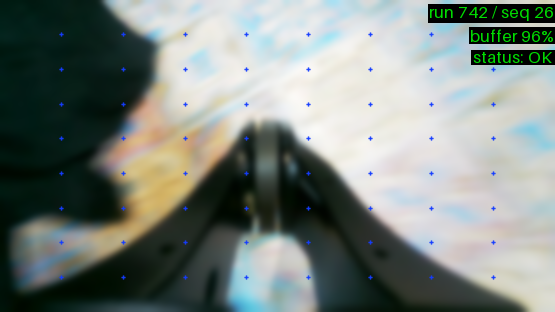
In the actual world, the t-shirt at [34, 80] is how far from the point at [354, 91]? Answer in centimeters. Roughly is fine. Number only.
26
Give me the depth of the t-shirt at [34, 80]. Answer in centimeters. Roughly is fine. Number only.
22
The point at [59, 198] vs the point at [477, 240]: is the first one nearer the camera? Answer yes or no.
no
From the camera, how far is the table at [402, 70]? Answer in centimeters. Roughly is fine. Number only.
20
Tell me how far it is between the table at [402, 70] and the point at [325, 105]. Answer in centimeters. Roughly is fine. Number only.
6
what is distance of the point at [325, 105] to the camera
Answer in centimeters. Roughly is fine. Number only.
20
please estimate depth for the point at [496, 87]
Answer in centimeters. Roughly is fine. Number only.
20
